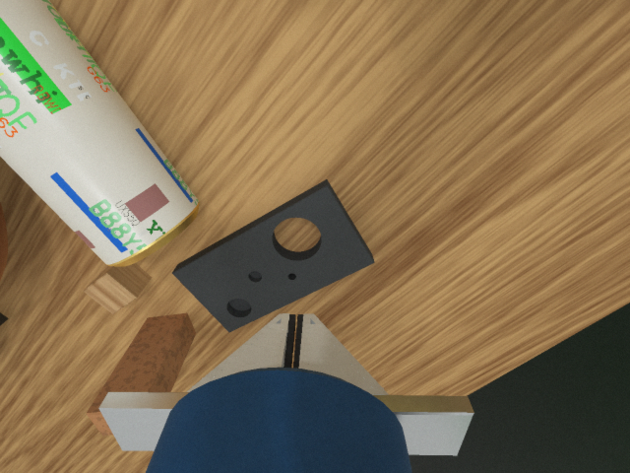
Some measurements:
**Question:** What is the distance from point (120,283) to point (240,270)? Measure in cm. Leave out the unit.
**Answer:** 6.9

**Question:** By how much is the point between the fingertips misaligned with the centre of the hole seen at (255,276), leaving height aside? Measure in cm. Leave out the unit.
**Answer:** 3.6

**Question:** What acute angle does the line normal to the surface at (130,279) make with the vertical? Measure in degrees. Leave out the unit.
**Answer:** 90

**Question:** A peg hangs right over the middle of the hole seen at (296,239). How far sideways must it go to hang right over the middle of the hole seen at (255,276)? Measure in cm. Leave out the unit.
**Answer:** 3.6

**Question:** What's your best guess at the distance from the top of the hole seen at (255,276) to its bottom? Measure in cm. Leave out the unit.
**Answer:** 0.4

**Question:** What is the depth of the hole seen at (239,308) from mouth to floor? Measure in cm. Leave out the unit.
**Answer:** 0.7

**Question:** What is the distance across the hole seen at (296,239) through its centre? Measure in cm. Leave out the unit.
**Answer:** 2.8

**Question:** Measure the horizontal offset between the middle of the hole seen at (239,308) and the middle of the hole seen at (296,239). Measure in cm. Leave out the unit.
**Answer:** 6.3

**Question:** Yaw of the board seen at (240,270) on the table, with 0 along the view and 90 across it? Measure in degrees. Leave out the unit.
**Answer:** 59

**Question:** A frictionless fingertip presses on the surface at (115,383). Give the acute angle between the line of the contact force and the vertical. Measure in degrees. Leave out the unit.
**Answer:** 90

